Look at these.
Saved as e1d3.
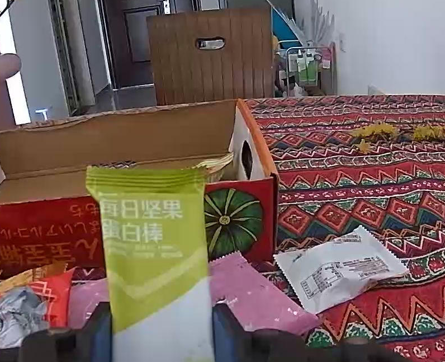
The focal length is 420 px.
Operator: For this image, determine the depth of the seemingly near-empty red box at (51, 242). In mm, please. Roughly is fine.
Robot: 289 mm
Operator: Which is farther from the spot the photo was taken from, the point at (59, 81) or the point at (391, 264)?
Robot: The point at (59, 81)
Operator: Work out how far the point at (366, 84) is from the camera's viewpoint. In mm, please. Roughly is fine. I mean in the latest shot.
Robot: 1622 mm
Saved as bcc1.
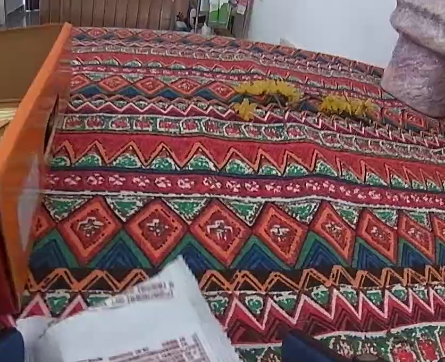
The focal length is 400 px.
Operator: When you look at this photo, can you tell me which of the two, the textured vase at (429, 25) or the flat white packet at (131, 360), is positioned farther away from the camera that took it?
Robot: The textured vase
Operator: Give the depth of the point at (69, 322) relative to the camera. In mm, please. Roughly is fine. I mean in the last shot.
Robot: 129 mm
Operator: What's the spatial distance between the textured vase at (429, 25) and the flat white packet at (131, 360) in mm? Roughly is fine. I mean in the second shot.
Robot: 516 mm
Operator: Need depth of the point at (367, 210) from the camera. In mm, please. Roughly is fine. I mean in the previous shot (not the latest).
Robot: 370 mm
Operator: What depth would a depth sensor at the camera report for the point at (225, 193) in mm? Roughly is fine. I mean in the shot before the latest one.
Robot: 282 mm
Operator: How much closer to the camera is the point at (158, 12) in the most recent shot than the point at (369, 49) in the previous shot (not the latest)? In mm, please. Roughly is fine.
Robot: 531 mm
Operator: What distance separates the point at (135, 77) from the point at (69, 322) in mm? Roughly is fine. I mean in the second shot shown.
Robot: 306 mm
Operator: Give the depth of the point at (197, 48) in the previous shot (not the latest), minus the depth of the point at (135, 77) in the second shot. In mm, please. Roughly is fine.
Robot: 872 mm
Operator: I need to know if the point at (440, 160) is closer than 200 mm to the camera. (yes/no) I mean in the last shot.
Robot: No
